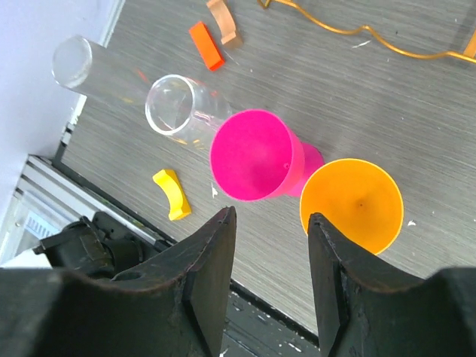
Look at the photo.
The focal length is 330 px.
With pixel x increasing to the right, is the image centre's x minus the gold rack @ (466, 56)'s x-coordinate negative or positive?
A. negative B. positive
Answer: A
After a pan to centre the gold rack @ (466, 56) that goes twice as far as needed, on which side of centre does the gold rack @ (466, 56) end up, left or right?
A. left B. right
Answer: A
